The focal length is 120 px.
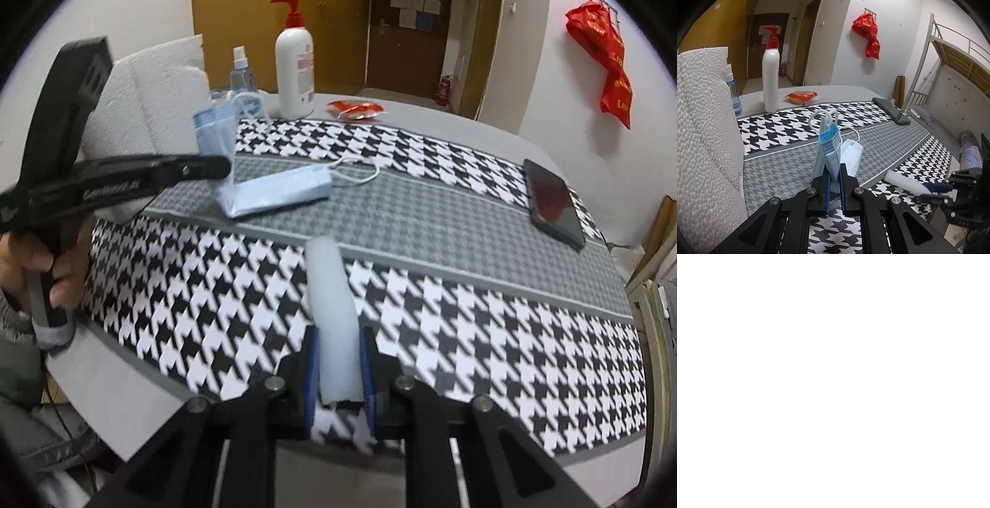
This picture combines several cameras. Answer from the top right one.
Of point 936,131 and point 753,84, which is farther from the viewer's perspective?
point 753,84

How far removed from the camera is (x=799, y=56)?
6.966ft

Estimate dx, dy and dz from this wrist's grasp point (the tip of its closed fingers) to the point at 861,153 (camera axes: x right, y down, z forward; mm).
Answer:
(42, -8, 51)

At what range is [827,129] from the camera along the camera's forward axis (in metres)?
0.10

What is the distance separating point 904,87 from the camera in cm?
193.8

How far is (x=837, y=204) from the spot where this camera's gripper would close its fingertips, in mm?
51

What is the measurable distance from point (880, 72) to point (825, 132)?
1.88 metres

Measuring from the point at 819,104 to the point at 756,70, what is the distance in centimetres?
365.4

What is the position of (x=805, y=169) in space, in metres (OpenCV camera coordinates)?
(-0.042, 0.048, 0.164)

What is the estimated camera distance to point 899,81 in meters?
1.86

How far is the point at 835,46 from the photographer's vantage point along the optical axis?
1054 mm

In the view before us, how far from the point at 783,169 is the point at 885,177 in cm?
15.6

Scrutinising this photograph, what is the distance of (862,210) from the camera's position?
0.202ft

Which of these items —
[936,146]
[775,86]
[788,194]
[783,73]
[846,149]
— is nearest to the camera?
[788,194]

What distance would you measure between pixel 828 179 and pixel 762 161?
0.12 m

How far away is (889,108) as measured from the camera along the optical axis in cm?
39.0

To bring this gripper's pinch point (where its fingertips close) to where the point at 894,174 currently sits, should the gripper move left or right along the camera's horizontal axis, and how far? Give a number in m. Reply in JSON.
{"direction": "right", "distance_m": 0.095}

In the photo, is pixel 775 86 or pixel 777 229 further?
pixel 775 86

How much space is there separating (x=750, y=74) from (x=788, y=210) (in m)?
3.92

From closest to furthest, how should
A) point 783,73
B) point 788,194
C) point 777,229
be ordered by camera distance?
point 777,229, point 788,194, point 783,73

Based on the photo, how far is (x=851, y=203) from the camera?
70 millimetres

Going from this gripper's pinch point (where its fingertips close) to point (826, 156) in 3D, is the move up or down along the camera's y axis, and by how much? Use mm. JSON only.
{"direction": "up", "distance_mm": 19}

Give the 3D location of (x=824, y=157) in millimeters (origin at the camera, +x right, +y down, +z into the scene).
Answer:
(-8, 17, 94)

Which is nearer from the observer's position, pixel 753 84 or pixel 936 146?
pixel 936 146

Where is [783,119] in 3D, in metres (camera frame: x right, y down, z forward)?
(-0.111, -0.035, 0.243)

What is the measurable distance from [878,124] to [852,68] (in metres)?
1.26

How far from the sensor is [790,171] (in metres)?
0.16
